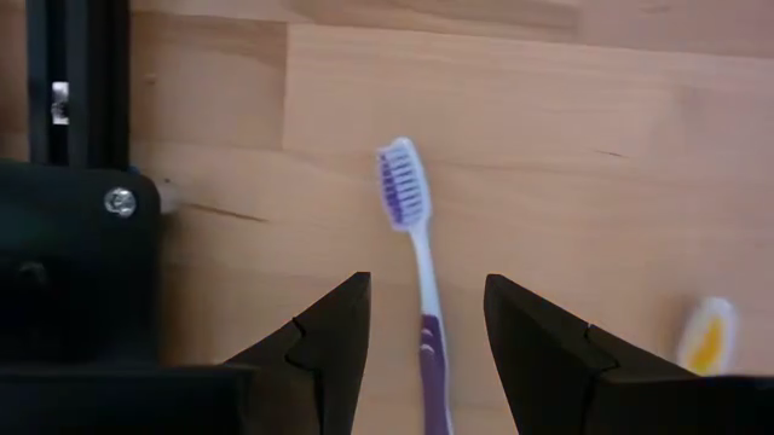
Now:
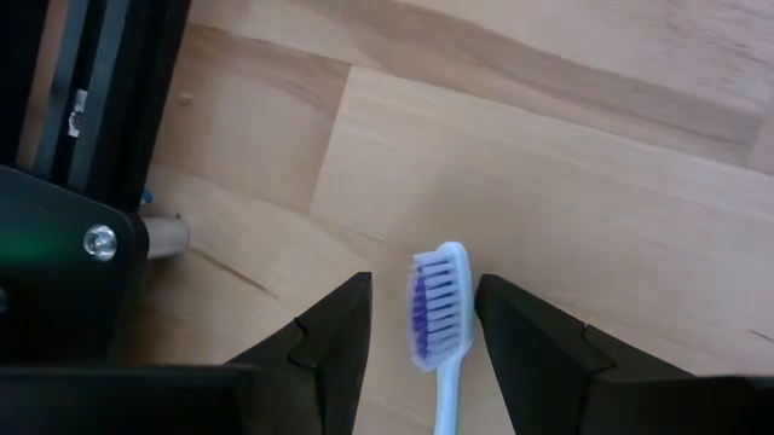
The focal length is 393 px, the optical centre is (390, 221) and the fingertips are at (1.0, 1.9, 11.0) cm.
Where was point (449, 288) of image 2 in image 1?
[406, 169]
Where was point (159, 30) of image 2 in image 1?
[112, 21]
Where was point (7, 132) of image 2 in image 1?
out of view
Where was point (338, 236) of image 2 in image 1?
[311, 161]
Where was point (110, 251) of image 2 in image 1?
[131, 207]
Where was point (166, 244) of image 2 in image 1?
[167, 203]
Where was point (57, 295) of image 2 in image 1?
[90, 256]
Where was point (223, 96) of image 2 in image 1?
[181, 69]
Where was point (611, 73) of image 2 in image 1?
out of view
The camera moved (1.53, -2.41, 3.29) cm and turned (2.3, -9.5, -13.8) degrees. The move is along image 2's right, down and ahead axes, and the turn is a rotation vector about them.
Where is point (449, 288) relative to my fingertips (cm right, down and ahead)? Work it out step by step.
Match in image 1: (406, 169)
Lens distortion: small
With the camera's turn undone = (406, 169) rotated by (-2.3, 9.5, 13.8) degrees = (482, 197)
Parallax in y = 197 - 288 = -91 px
Pixels from centre = 197 - 221 = -24 px
Depth = (focal length * move down - pixels from centre * move ahead) / parallax = (393 * (-2.41) - (-24) * 3.29) / (-91) = (-947.13 - (-78.96)) / (-91) = -868.17 / (-91) = 9.5 cm
Right of the camera = (x - centre x) * depth / focal length = (449 - 390) * 9.5 / 393 = 1.4 cm
Down from the camera = (y - centre y) * depth / focal length = (288 - 221) * 9.5 / 393 = 1.6 cm
From the fingertips = (right, down, depth) - fingertips = (1.4, 1.6, 9.5) - (1.0, 1.9, 11.0) = (0.4, -0.3, -1.5) cm
Between the fingers? yes
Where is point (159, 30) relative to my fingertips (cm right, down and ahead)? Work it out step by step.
Match in image 1: (112, 21)
Lens distortion: small
With the camera's turn undone = (112, 21) rotated by (-2.3, 9.5, 13.8) degrees = (250, 9)
Parallax in x = 250 - 159 = 91 px
Pixels from centre = 250 - 390 = -140 px
Depth = (focal length * move right - pixels from centre * move ahead) / parallax = (393 * 1.53 - (-140) * 3.29) / 91 = (601.29 - (-460.6)) / 91 = 1061.89 / 91 = 11.7 cm
Right of the camera = (x - centre x) * depth / focal length = (159 - 390) * 11.7 / 393 = -6.9 cm
Down from the camera = (y - centre y) * depth / focal length = (30 - 221) * 11.7 / 393 = -5.7 cm
From the fingertips = (right, down, depth) - fingertips = (-6.9, -5.7, 11.7) - (1.0, 1.9, 11.0) = (-7.9, -7.6, 0.7) cm
Between the fingers? no
